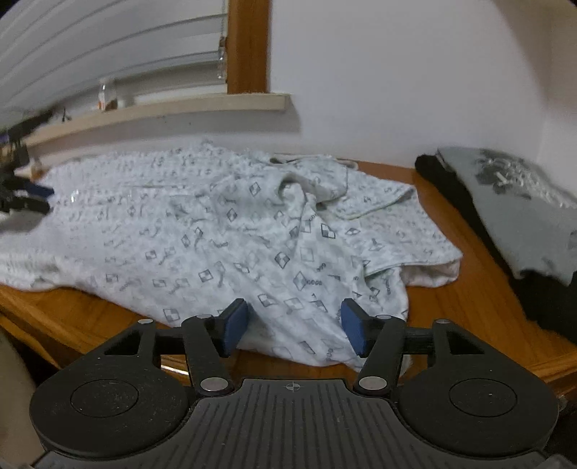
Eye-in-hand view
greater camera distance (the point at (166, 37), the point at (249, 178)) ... point at (166, 37)
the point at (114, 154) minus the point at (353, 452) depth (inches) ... 16.1
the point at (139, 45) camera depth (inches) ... 16.6
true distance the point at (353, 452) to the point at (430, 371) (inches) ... 1.3
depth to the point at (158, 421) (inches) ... 1.7
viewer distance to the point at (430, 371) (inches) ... 2.3
